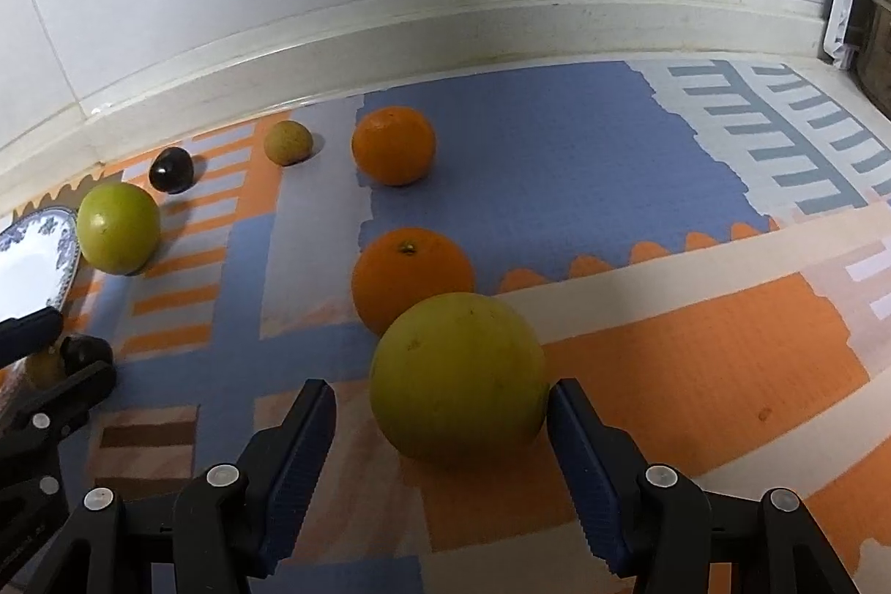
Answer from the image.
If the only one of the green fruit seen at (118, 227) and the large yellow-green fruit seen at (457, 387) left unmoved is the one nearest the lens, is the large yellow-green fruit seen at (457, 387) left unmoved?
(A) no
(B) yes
B
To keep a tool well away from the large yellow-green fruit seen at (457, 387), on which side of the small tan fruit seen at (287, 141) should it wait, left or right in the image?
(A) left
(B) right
A
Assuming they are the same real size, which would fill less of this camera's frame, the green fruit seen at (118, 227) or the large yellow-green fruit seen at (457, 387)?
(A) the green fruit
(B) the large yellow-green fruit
A
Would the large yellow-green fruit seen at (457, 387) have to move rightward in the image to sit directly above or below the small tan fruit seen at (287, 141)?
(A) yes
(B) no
B
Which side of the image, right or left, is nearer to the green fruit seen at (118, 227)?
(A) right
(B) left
B
